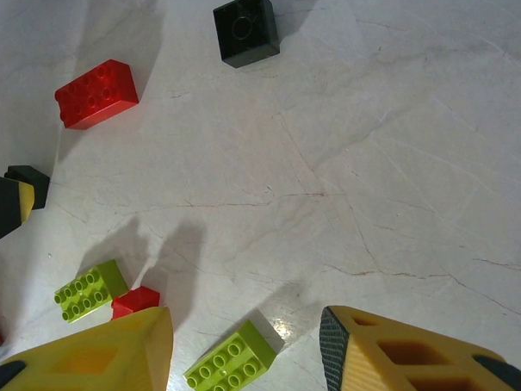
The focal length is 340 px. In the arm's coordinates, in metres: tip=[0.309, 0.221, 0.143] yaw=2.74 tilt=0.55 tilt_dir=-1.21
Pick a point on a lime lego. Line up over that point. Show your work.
Lime lego: pixel (230, 362)
Spot straight below the gripper: (327, 239)
Gap right in the image ≈ -0.063 m
Gap up in the image ≈ -0.087 m
Image right, in the arm's axes = (cos(yaw), sin(yaw)) = (cos(2.74), sin(2.74)) = (-0.920, 0.391)
Image up, in the arm's axes = (-sin(yaw), cos(yaw)) = (-0.391, -0.920)
Move = gap right × image right + gap up × image up = -0.063 × (-0.920, 0.391) + (-0.087) × (-0.391, -0.920) = (0.092, 0.055) m
Target = tip + move = (0.309, 0.221) + (0.092, 0.055) = (0.401, 0.276) m
Distance to move = √(0.092² + 0.055²) = 0.107 m
Lined up already (within 0.02 m)? 0.107 ≥ 0.02, so no
